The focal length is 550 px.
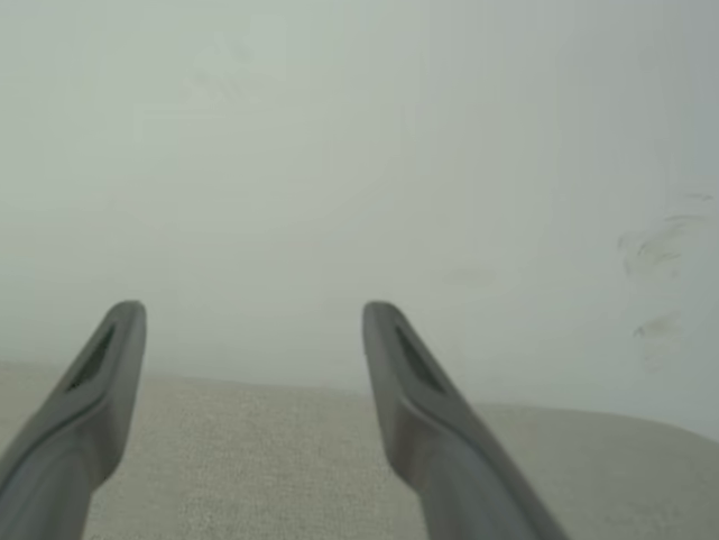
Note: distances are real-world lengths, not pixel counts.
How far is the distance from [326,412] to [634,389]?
40.1 cm

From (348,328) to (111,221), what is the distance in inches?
11.70

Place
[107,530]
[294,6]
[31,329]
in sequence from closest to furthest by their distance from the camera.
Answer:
[107,530]
[294,6]
[31,329]

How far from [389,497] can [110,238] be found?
1.382 feet

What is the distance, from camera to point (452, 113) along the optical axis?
0.572 metres

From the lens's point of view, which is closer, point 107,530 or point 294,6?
point 107,530

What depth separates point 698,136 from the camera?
0.593 m

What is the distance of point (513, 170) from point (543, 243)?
0.086 m

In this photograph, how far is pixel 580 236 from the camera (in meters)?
0.620

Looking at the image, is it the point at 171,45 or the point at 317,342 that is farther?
the point at 317,342

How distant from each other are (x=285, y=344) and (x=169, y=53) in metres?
0.342

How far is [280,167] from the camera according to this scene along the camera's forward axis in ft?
1.895

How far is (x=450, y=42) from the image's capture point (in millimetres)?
552

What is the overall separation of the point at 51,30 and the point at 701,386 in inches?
31.75

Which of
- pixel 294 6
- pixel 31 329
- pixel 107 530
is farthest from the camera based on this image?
pixel 31 329

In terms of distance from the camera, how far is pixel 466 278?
62.9 centimetres

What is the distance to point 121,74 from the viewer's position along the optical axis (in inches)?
21.13

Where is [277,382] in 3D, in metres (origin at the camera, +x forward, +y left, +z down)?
(0.658, 0.099, 0.136)

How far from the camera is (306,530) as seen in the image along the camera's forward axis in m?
0.326

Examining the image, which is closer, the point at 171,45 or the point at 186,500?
the point at 186,500

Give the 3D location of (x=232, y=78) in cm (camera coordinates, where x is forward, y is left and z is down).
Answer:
(54.7, 12.8, -19.6)

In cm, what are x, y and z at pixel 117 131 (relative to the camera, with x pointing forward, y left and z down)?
(55.4, 25.8, -15.0)

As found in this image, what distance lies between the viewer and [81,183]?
568 millimetres
